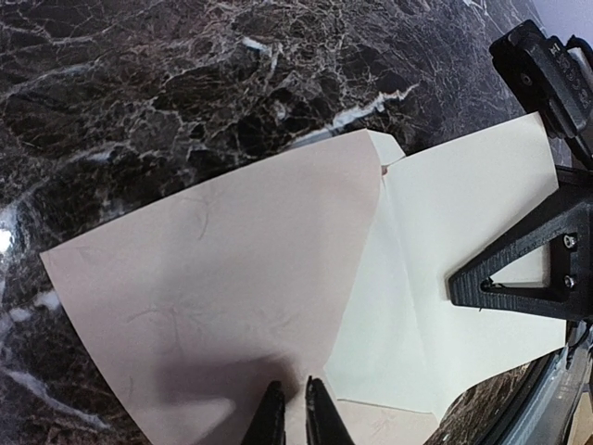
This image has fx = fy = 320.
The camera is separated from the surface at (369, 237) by 11.5 centimeters.
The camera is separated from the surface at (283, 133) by 10.1 centimeters.
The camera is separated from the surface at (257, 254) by 9.4 centimeters.
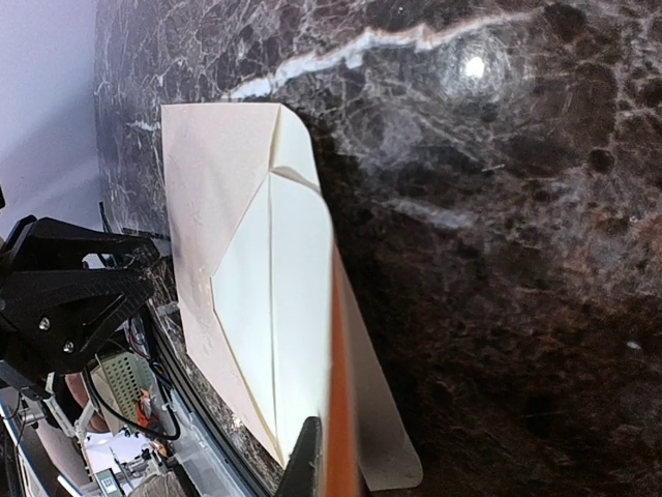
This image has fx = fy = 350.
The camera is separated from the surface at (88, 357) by 16.2 centimeters.
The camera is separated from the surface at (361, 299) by 8.3 centimeters.
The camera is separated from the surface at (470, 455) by 6.6 centimeters.
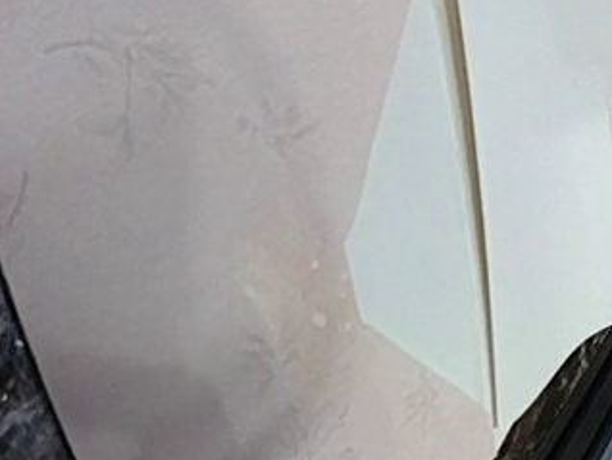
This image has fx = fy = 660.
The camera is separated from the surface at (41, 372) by 8.7 centimeters.
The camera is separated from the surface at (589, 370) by 23.8 centimeters.
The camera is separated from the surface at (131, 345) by 9.7 centimeters.
